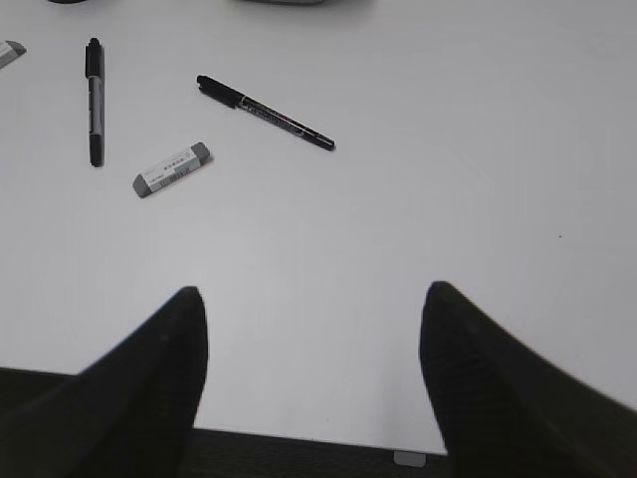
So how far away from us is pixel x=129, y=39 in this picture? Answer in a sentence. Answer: In this image, the depth of pixel x=129, y=39 is roughly 46.5 cm.
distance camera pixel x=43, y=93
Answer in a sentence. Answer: The estimated depth of pixel x=43, y=93 from the camera is 43.6 cm.
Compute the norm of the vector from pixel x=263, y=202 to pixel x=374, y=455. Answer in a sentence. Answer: The direct distance between pixel x=263, y=202 and pixel x=374, y=455 works out to 19.5 cm.
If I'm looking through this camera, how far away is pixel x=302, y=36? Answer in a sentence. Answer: The estimated depth of pixel x=302, y=36 from the camera is 46.4 cm.
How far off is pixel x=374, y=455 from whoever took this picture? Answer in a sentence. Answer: From the viewpoint of this photo, pixel x=374, y=455 is 31.1 cm away.
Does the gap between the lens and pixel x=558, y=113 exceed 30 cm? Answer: Yes.
